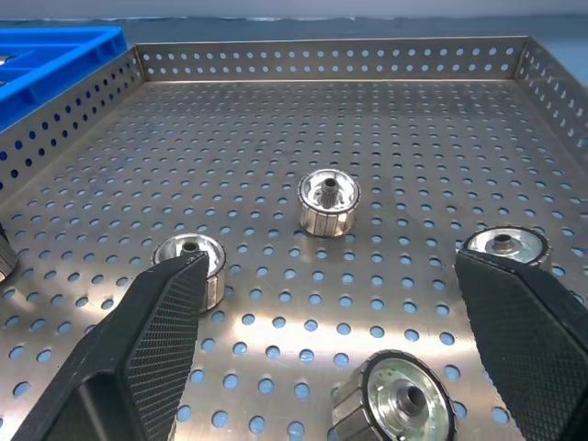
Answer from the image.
**how far is the spot at (x=335, y=177) from the spot at (x=28, y=274) in real life
[inches] Roughly is fine.**
The straight-line distance between the spot at (x=28, y=274) and the spot at (x=335, y=177) is 8 inches.

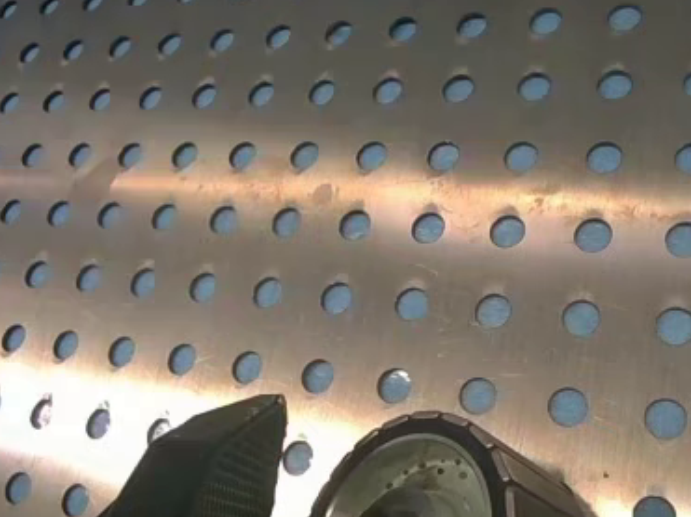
**how far is the spot at (x=62, y=231) from the spot at (x=49, y=421) in real life
[inches] Roughly is fine.**
The straight-line distance between the spot at (x=49, y=421) and the spot at (x=62, y=231) is 2 inches.

